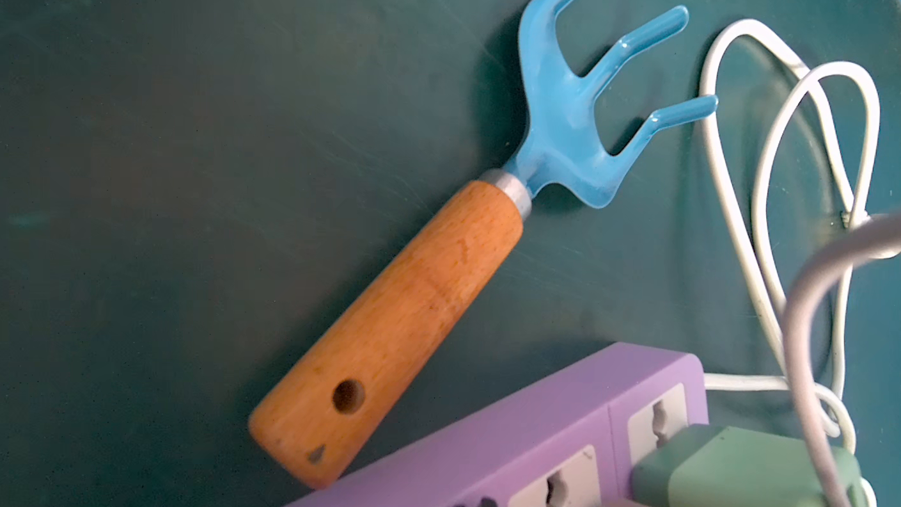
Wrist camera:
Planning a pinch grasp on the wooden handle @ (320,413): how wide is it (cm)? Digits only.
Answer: 2.1
